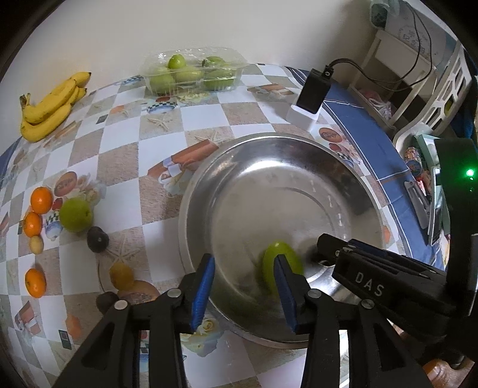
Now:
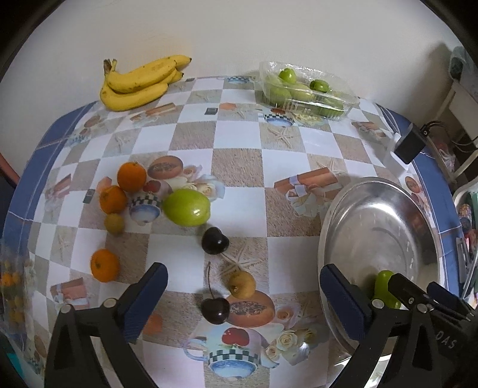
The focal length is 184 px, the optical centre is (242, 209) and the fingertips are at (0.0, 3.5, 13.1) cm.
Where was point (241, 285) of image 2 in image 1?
[115, 276]
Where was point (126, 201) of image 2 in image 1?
[41, 223]
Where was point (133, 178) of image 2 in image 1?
[41, 201]
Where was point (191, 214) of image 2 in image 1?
[74, 219]
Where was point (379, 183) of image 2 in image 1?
[266, 138]
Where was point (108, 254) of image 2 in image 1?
[34, 271]
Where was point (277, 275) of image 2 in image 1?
[157, 261]
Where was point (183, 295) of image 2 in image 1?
[86, 295]
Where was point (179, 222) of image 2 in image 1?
[69, 230]
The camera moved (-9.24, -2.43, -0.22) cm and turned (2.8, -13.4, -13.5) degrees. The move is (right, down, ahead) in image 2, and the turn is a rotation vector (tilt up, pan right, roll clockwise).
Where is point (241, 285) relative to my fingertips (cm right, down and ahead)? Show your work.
In image 1: (115, 276)
Lens distortion: too large to triangulate
Depth by eye ≈ 15.4 cm
Right of the camera ≈ -0.1 cm
Down from the camera ≈ 6.7 cm
From the fingertips = (right, down, depth) - fingertips = (-0.1, 6.7, 15.4) - (0.0, 3.5, 13.1) = (-0.1, 3.2, 2.3) cm
Would closing now pinch that exact spot? no
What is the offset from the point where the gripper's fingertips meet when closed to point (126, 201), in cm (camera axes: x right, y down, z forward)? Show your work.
In image 1: (41, 223)
Lens distortion: too large to triangulate
Depth by eye ≈ 19.9 cm
Right of the camera ≈ -14.7 cm
Down from the camera ≈ -1.0 cm
From the fingertips = (right, down, depth) - fingertips = (-14.7, -1.0, 19.9) - (0.0, 3.5, 13.1) = (-14.7, -4.5, 6.8) cm
Would closing now pinch that exact spot? no
